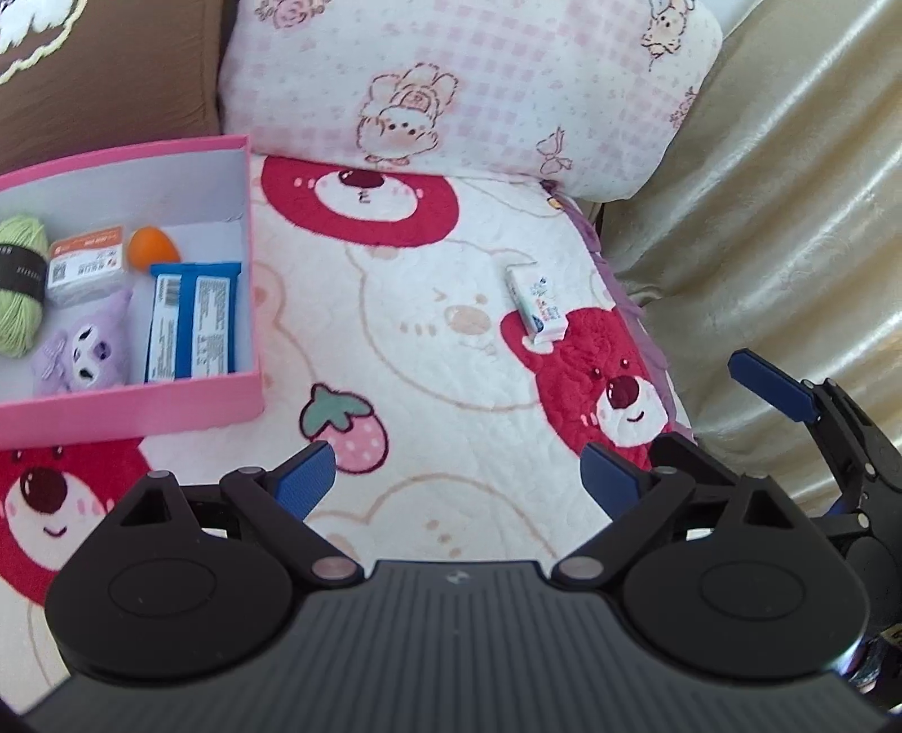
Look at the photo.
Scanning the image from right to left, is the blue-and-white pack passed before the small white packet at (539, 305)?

No

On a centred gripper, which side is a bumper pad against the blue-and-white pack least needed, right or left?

Right

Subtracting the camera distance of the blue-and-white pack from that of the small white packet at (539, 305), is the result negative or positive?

Positive

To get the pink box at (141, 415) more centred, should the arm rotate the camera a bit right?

No

